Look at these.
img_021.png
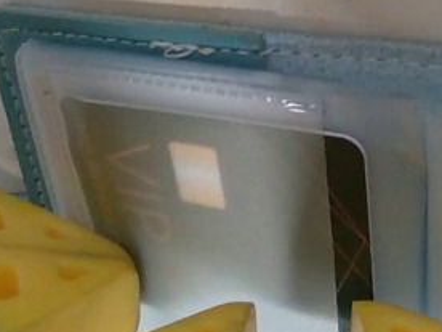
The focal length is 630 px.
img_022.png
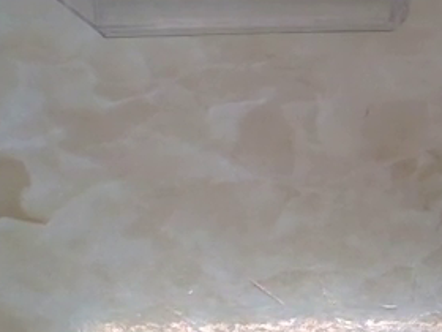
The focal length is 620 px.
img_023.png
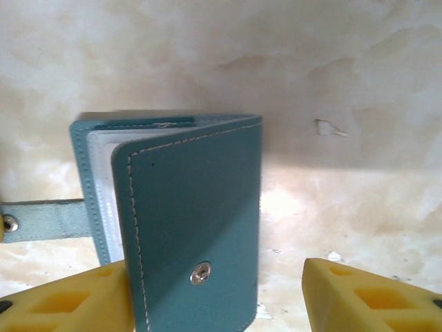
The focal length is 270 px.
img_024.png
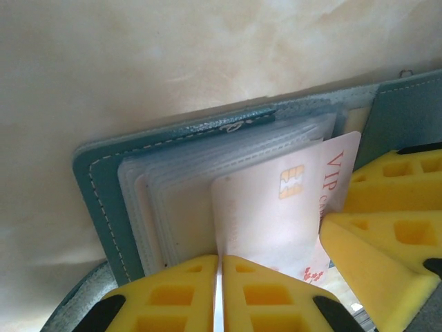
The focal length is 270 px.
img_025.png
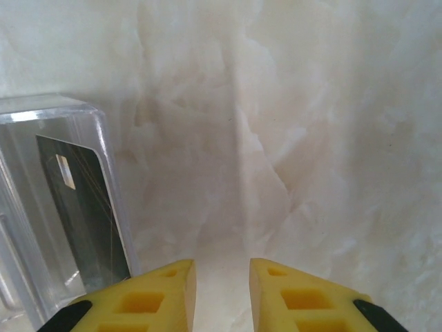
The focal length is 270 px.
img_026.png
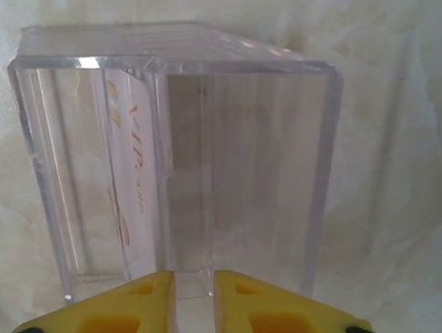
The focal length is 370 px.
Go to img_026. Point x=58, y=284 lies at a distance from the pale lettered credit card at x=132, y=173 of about 0.068 m.
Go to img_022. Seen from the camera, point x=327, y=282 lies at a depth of 0.227 m.
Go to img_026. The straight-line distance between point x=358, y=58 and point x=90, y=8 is 0.091 m.
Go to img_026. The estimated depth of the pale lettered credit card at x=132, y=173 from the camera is 0.138 m.
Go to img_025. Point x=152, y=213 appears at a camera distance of 0.142 m.
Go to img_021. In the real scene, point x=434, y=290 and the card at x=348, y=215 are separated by 0.019 m, point to point.
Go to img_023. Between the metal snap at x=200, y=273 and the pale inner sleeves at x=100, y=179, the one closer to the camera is the metal snap.
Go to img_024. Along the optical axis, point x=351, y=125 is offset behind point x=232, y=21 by 0.032 m.
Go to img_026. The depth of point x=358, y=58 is 0.129 m.
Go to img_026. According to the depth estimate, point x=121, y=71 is 0.120 m from the camera.
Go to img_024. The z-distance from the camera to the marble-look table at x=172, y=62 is 0.064 m.
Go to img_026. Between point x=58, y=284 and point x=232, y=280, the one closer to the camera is point x=232, y=280.
